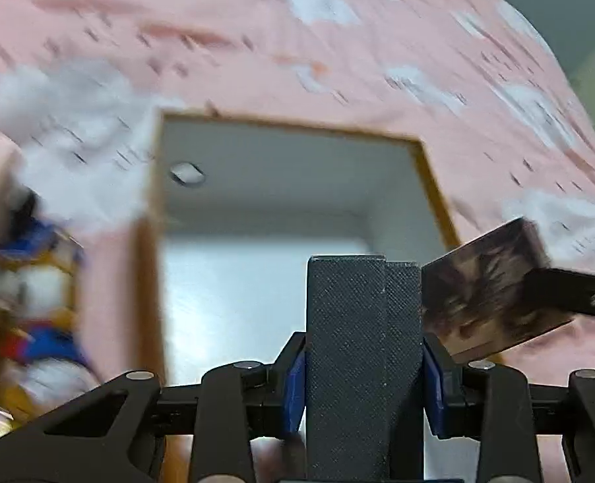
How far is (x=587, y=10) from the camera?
2.08 metres

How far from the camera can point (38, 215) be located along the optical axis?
0.36 metres

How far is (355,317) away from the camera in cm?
13.1

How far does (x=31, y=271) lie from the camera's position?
11.46 inches

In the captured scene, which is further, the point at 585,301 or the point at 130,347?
the point at 130,347

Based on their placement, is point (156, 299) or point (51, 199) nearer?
point (156, 299)

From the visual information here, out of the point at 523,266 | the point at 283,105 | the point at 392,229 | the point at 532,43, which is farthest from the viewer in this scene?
the point at 532,43

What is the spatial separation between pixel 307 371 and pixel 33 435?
7.4cm

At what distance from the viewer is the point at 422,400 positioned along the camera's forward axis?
4.77 inches

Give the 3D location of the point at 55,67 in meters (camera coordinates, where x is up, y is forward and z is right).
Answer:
(0.158, 0.402, -0.231)

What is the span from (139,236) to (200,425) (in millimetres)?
343

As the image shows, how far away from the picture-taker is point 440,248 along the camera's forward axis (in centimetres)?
38.0

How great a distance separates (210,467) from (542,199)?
2.099ft

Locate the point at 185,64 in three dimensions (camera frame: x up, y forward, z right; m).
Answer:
(0.192, 0.508, -0.128)

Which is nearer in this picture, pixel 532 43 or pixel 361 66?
pixel 361 66

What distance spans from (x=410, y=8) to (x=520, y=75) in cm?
30.6

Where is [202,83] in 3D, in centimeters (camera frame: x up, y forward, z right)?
(16.6, 50.1, -10.4)

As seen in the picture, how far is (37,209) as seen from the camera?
0.33 meters

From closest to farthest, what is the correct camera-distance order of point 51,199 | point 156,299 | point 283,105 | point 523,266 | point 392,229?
1. point 523,266
2. point 156,299
3. point 51,199
4. point 392,229
5. point 283,105

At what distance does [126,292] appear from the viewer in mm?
368

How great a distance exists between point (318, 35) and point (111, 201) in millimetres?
481

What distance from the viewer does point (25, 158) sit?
0.39m

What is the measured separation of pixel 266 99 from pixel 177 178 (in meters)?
0.17
